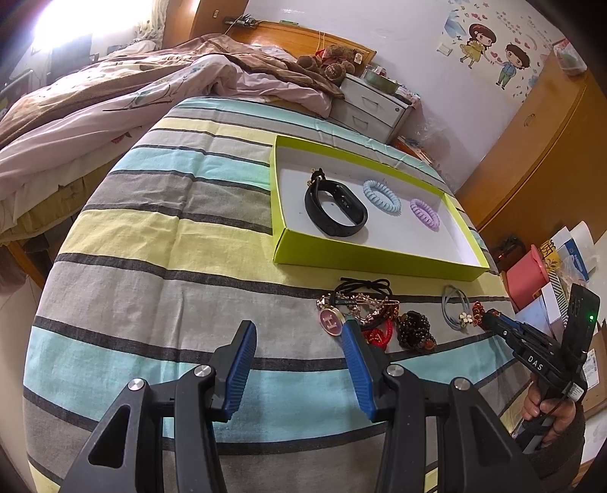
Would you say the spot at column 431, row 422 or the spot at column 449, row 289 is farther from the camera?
spot at column 449, row 289
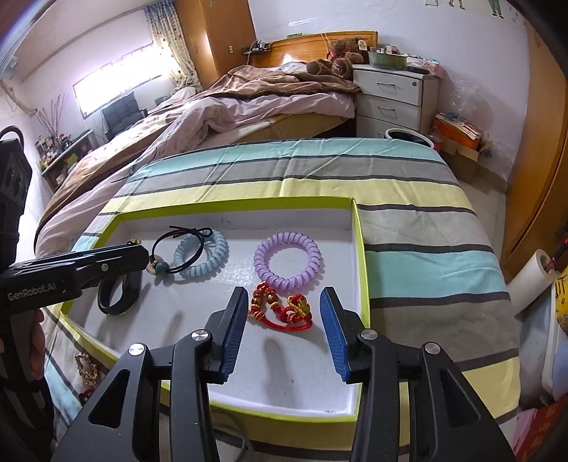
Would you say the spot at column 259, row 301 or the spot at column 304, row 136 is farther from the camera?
spot at column 304, row 136
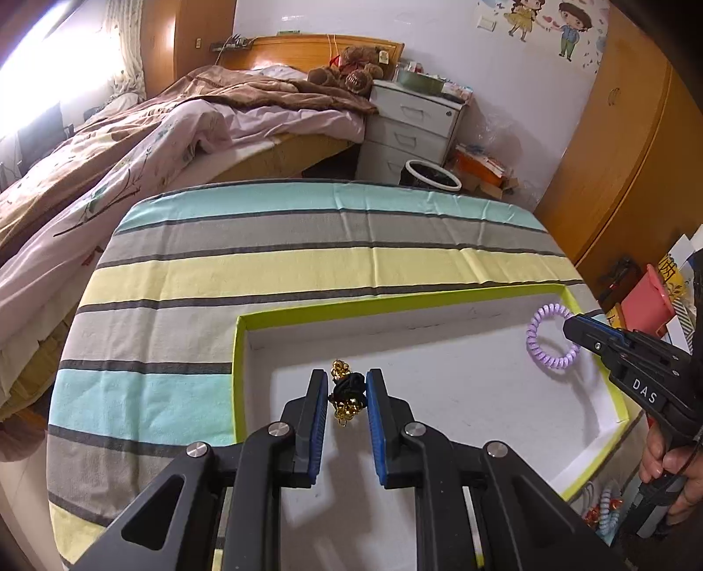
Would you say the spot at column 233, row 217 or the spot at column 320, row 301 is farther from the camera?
spot at column 233, row 217
